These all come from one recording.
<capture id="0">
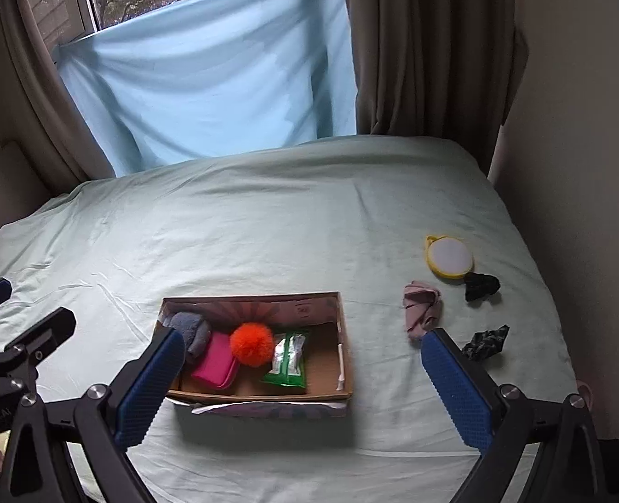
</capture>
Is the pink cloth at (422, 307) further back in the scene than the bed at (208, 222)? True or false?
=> False
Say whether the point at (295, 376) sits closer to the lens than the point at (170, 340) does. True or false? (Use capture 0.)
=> False
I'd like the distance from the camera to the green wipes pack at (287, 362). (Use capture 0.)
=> 40.7 centimetres
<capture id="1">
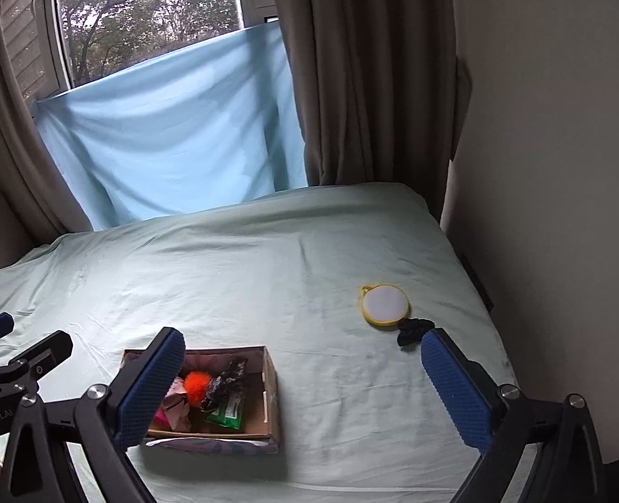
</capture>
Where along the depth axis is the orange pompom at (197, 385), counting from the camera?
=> 42.7 centimetres
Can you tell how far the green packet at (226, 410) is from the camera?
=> 41.3 centimetres
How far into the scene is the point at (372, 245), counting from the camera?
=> 73.5 centimetres
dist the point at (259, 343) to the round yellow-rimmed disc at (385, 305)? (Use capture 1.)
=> 27.6 centimetres
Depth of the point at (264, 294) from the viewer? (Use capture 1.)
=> 65.4 centimetres
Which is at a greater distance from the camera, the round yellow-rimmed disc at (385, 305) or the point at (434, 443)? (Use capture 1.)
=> The round yellow-rimmed disc at (385, 305)
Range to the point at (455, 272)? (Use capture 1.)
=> 62.5 centimetres
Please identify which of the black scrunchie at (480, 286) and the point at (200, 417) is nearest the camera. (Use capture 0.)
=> The point at (200, 417)
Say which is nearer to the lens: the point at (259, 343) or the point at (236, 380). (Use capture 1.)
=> The point at (236, 380)
